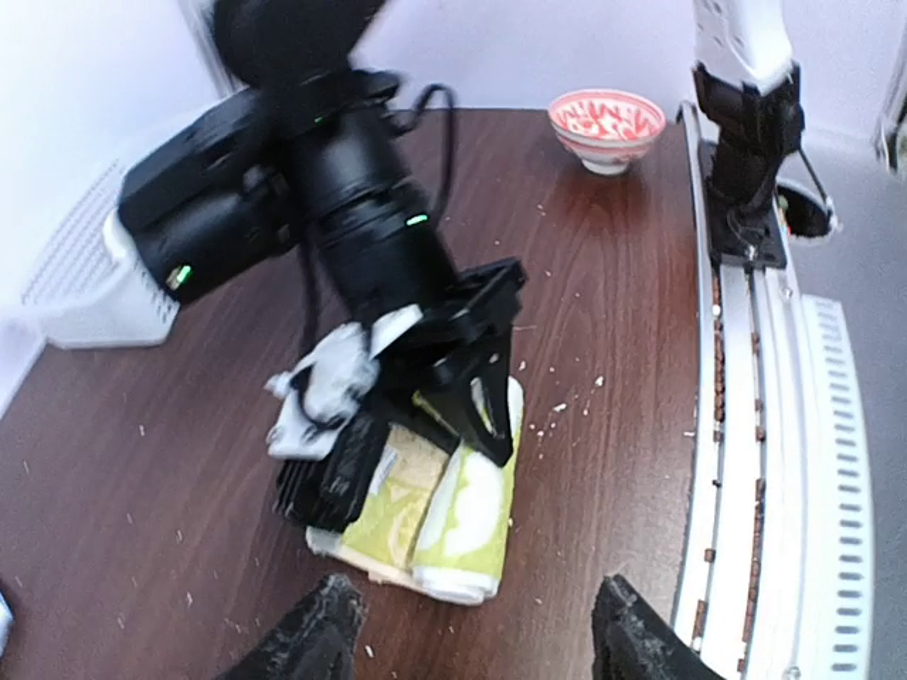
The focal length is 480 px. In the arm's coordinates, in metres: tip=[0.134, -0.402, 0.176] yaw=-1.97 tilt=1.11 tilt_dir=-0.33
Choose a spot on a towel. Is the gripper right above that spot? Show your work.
Towel: at (430, 531)
Going straight down, the gripper lands at: (509, 647)
Offset right in the image: about -0.036 m
Offset up in the image: about 0.053 m
Image right, in the arm's axes = (cos(yaw), sin(yaw)) = (cos(-1.97), sin(-1.97)) = (-0.389, -0.921)
Image up, in the arm's axes = (-sin(yaw), cos(yaw)) = (0.921, -0.389)
Move = offset right * image right + offset up * image up = -0.036 * (-0.389, -0.921) + 0.053 * (0.921, -0.389) = (0.063, 0.013) m
New position = tip + move = (0.134, -0.402) + (0.063, 0.013) = (0.197, -0.389) m
Distance to move = sqrt(0.063^2 + 0.013^2) = 0.064 m
Lined up (within 0.02 m)? 0.064 >= 0.02, so no
